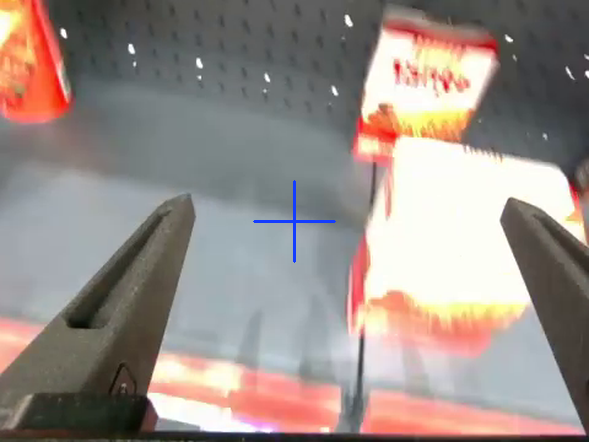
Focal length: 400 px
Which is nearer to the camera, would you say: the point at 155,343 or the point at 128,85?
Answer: the point at 155,343
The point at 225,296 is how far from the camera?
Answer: ~31.7 cm
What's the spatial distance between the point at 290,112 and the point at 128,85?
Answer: ~19.3 cm
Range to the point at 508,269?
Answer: ~23.7 cm
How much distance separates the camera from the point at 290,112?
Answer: ~47.2 cm
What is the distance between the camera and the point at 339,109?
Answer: ~45.6 cm
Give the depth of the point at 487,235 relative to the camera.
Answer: ~24.4 cm
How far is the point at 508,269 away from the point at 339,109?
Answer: ~28.1 cm
